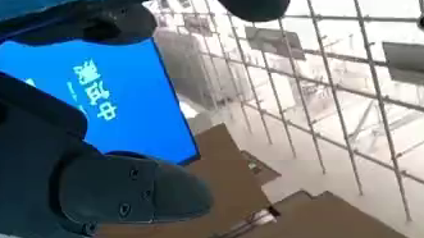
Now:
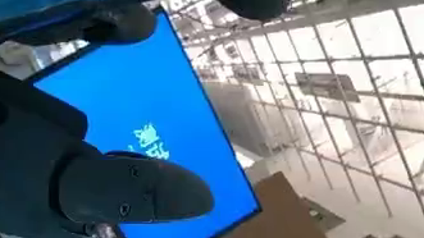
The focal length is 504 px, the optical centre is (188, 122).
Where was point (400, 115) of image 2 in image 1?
[342, 76]
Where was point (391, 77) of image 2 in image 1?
[337, 38]
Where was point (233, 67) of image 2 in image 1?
[184, 16]
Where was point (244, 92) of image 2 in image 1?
[192, 43]
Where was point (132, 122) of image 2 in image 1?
[73, 58]
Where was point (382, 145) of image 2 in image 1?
[322, 104]
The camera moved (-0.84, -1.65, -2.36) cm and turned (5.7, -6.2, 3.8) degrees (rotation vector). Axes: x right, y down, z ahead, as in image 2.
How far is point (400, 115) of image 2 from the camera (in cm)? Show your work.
Match in image 1: (342, 76)
Lens distortion: small
Corrected for the turn = (342, 76) rotated by (-5.7, 6.2, -3.8) degrees = (401, 113)
Disparity in y = 113 - 115 = -2 px, too small to triangulate
Estimated depth ≈ 382.1 cm
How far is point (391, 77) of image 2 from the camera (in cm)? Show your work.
Match in image 1: (337, 38)
Lens distortion: small
Corrected for the turn = (337, 38) rotated by (-5.7, 6.2, -3.8) degrees = (392, 75)
Disparity in y = 75 - 77 = -2 px, too small to triangulate
Estimated depth ≈ 364.9 cm
